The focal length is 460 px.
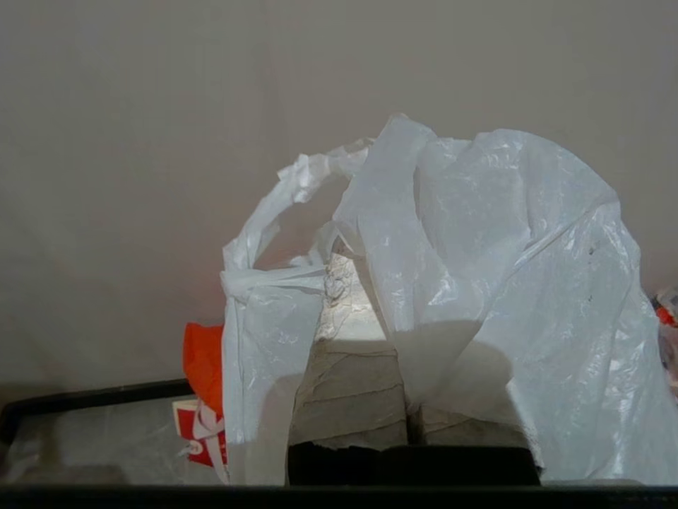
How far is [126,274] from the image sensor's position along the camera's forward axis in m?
0.73

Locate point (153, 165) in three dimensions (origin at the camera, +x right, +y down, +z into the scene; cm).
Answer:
(-24.3, -11.6, 60.3)

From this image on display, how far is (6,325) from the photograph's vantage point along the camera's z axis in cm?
78.0

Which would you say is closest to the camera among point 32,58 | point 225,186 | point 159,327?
point 32,58

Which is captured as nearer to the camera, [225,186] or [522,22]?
[522,22]

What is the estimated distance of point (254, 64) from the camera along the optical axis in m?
0.53

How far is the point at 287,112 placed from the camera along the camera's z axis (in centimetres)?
56.9

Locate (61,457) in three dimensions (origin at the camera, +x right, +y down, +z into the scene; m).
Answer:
(-0.532, 0.388, 0.878)

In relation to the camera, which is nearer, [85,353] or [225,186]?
[225,186]

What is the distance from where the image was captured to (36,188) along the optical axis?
0.61 metres

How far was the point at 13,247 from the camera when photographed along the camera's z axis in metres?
0.67

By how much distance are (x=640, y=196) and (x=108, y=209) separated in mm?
805

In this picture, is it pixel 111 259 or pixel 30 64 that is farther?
pixel 111 259

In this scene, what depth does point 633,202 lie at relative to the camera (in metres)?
0.71

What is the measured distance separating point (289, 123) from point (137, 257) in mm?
326

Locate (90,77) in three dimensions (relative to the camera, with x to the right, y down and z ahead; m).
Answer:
(-0.282, -0.201, 0.522)

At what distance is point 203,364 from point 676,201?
0.78m

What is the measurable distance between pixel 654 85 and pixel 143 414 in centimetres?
103.4

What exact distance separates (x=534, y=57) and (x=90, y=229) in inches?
25.19

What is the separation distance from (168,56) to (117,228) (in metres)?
0.27

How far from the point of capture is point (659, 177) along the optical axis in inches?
27.06

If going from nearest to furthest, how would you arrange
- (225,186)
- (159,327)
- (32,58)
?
(32,58) < (225,186) < (159,327)

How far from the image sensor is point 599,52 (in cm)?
54.9
